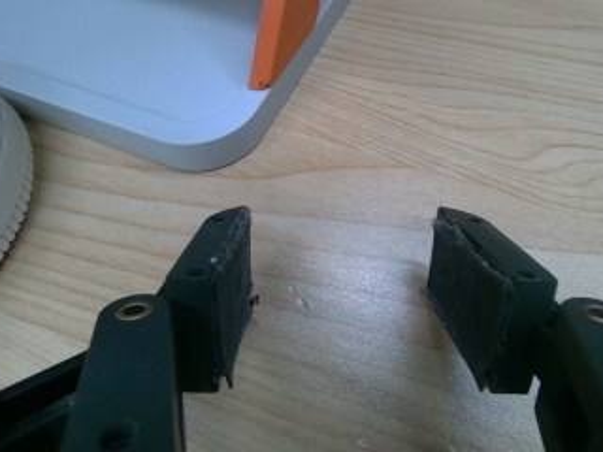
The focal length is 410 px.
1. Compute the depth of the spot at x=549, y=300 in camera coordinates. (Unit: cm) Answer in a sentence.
Seen from the camera, the spot at x=549, y=300 lies at a depth of 6.4 centimeters.
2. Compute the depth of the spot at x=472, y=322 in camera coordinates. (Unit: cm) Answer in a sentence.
From the viewpoint of this photo, the spot at x=472, y=322 is 7.6 centimeters away.
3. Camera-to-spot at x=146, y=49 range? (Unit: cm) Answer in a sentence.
The picture puts the spot at x=146, y=49 at a depth of 14.6 centimeters.
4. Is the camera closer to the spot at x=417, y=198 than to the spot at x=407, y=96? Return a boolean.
true
